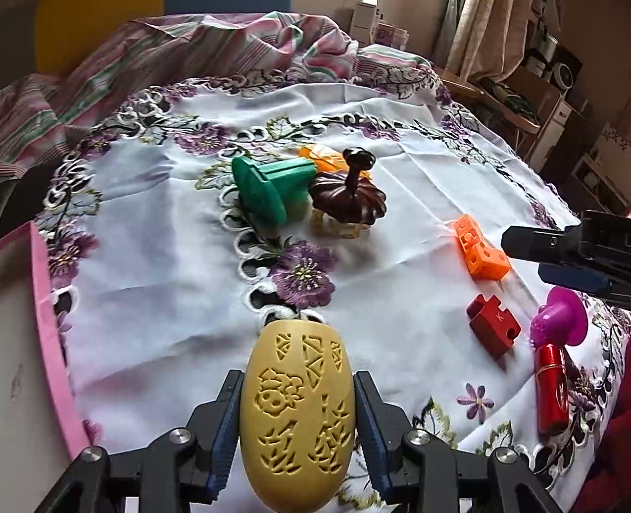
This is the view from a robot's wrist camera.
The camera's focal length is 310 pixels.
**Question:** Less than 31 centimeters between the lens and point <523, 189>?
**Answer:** no

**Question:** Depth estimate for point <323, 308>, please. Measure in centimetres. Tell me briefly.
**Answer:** 19.4 centimeters from the camera.

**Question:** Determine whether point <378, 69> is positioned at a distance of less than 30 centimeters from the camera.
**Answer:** no

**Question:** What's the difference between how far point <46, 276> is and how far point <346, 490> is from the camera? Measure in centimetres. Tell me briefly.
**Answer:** 3.4 centimeters behind.

